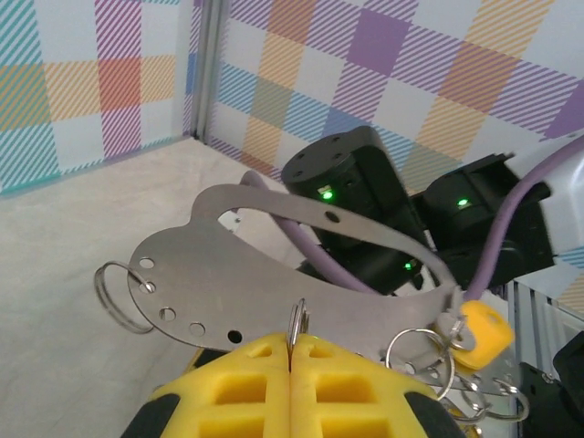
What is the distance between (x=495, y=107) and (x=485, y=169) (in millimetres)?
412

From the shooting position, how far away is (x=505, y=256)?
215 millimetres

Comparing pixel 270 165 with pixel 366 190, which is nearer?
pixel 366 190

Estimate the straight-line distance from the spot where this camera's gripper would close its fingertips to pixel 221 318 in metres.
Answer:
0.048

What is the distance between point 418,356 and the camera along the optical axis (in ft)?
0.432

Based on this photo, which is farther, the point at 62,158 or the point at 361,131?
the point at 62,158

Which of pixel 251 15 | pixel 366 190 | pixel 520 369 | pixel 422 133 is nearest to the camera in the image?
pixel 366 190

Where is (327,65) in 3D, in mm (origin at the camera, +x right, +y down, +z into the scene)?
(77, -296, 682)

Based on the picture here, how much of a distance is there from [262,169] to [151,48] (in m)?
0.335

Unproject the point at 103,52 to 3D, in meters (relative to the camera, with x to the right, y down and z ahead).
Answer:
(-0.299, -0.273, 0.578)

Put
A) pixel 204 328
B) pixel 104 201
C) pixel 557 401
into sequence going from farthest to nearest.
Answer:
pixel 104 201
pixel 557 401
pixel 204 328

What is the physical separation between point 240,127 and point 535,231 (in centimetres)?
70.5

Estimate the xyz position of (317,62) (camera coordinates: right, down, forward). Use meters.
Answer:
(0.058, -0.304, 0.689)

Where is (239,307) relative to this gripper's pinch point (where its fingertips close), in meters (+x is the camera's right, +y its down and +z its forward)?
(-0.019, -0.002, 0.044)

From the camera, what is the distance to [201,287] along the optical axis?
13.7 centimetres

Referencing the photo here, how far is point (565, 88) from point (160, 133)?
0.734m

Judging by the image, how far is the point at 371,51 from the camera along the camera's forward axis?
63.5 centimetres

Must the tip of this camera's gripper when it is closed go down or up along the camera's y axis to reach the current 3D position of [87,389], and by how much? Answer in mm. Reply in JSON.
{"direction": "down", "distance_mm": 123}

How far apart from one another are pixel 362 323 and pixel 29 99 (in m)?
0.589

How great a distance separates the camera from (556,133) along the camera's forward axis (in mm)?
556

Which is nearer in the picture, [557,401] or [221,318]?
[221,318]

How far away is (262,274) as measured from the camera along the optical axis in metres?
0.143

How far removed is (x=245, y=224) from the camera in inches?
23.55

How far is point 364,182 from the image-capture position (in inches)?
8.69

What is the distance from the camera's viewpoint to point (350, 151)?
214mm

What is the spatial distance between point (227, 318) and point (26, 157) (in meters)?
0.572

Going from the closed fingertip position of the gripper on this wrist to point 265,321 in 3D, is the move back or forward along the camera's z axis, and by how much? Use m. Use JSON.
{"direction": "forward", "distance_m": 0.043}
